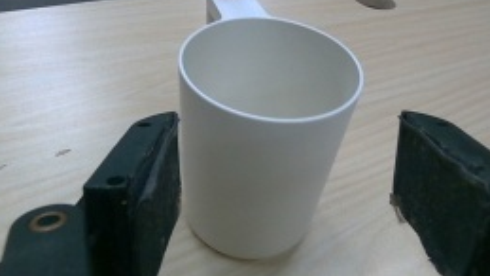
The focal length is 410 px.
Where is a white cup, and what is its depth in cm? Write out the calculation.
Location: (271, 76)
Edges: (205, 240), (289, 21)
Size in pixels = sqrt((289 - 205)**2 + (240 - 21)**2) = 235 px
True size ~ 11.3 cm
Depth = focal length * true size / size in pixels = 410 * 11.3 / 235 = 19.7 cm
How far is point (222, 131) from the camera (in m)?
0.148
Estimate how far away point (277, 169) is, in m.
0.157
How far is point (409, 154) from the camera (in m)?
0.096
